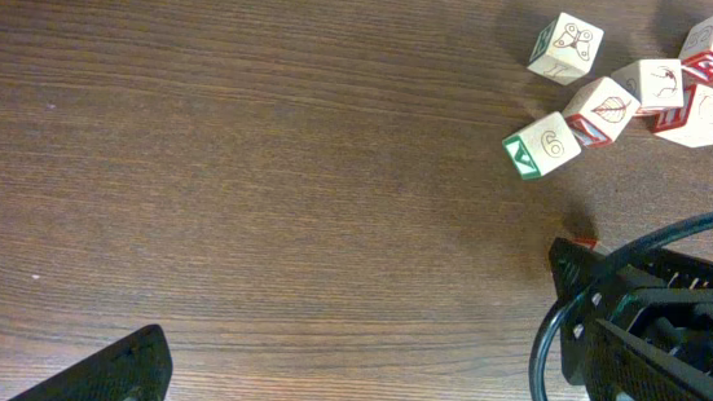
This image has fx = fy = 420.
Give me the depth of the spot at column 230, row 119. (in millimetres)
277 millimetres, roughly.
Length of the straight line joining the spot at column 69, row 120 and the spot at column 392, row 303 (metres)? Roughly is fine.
Around 0.24 metres.
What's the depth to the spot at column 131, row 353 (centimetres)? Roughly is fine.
About 8 centimetres.
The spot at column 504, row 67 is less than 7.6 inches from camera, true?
no
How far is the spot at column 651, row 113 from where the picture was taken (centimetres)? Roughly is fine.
Roughly 27 centimetres.
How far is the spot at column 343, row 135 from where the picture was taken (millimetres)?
It's about 278 millimetres away.
